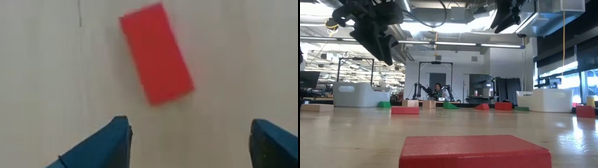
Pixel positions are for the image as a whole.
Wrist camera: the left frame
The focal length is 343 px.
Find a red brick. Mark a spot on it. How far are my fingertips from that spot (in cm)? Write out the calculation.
Where the fingertips would meet: pixel (192, 135), depth ≈ 11.0 cm
Red brick: pixel (155, 53), depth ≈ 22.5 cm
Forward = object depth − fingertip depth = 22.5 − 11.0 = 11.5 cm
Right of the fingertips ≈ -1.3 cm
Down from the fingertips ≈ -3.4 cm
Distance = √(forward² + right² + down²) = √(11.5² + (-1.3)² + (-3.4)²) = 12.1 cm
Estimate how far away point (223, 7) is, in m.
0.241
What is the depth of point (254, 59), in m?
0.235
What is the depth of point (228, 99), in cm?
23.0
